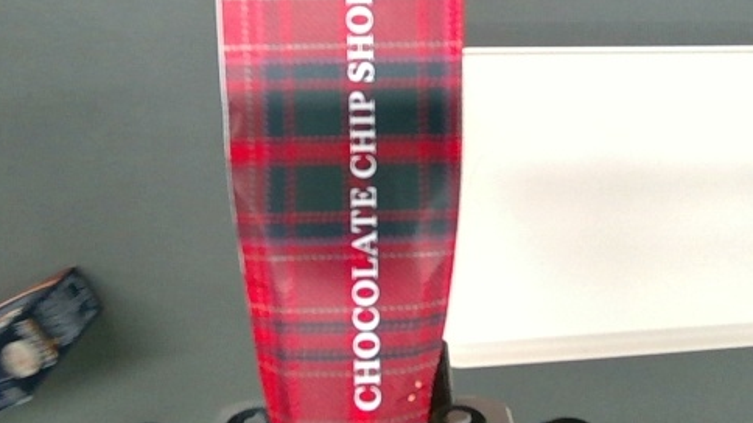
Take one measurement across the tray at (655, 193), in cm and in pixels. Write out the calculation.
Actual size ≈ 26.7 cm
Edges: (660, 48), (663, 354)
Apparent size = √((663 − 660)² + (354 − 48)²) = 306 px
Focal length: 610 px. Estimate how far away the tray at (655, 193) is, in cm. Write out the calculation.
Distance from the camera = focal length × actual size / apparent size = 610 × 26.7 / 306 = 53.2 cm
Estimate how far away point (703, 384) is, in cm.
54.5
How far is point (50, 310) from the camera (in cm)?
42.1
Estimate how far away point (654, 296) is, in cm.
51.9
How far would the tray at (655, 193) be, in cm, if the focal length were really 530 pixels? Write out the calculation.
Distance from the camera = focal length × actual size / apparent size = 530 × 26.7 / 306 = 46.2 cm
